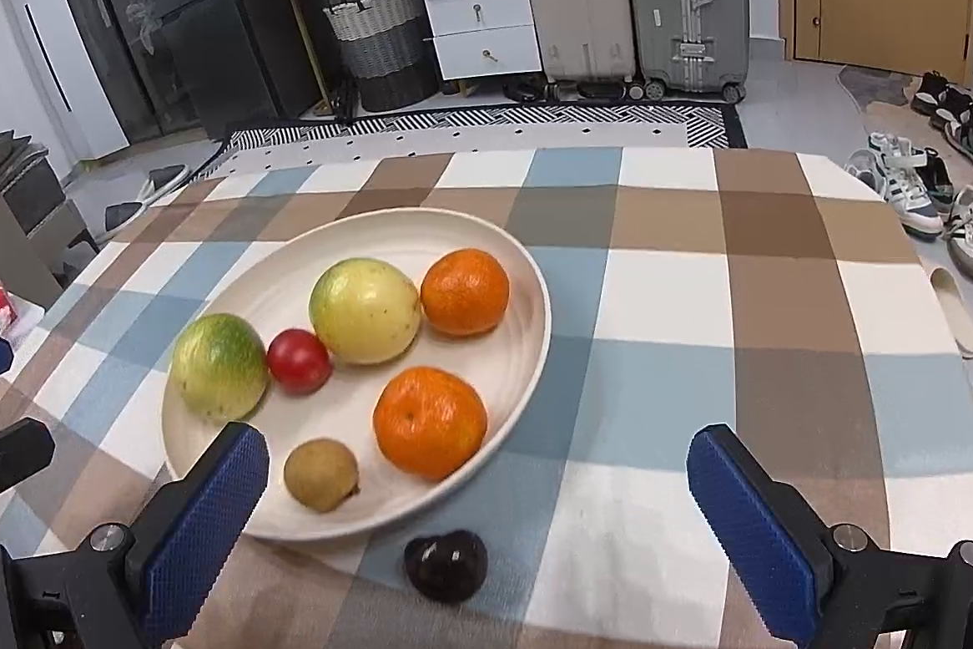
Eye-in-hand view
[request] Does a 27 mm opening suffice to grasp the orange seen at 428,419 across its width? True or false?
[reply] false
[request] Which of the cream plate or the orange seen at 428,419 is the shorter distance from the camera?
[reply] the orange
